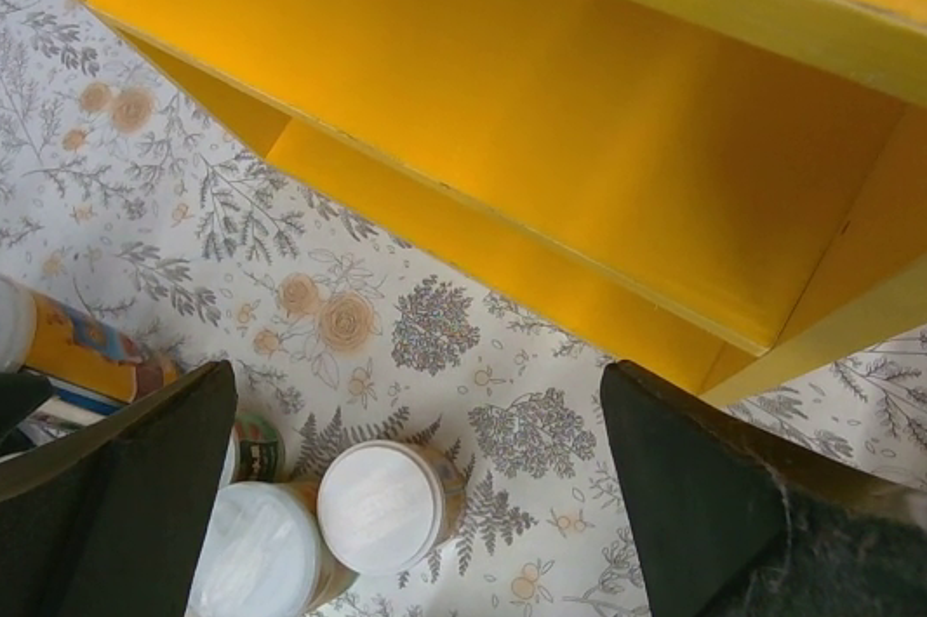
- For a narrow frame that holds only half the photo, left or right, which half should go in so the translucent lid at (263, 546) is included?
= left
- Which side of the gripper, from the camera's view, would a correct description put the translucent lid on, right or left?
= left
